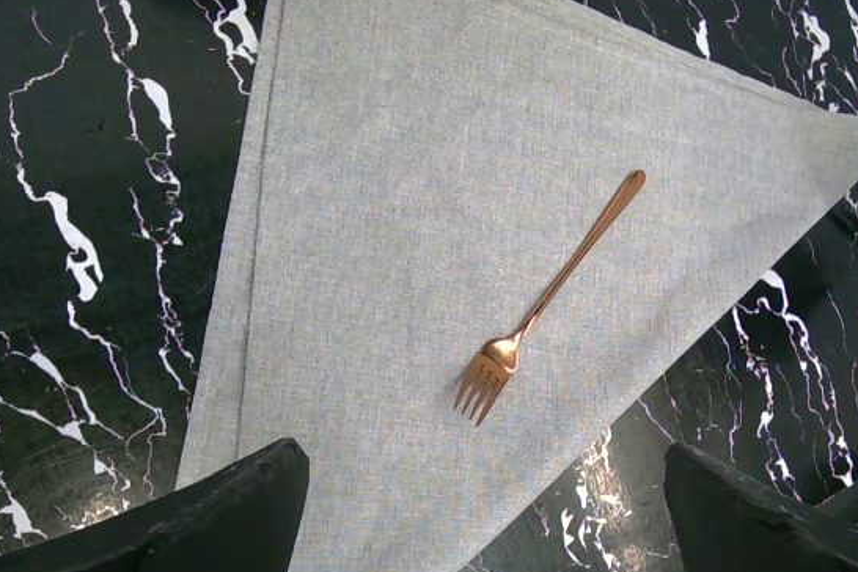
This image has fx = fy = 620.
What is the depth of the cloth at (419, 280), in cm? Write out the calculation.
True size ~ 26.5 cm
Endpoints: (250, 109), (584, 448)
Size in pixels = sqrt((584 - 250)**2 + (448 - 109)**2) = 476 px
Distance = focal length * true size / size in pixels = 620 * 26.5 / 476 = 34.5 cm
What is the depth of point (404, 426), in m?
0.336
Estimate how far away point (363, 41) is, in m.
0.344
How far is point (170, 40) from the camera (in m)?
0.306
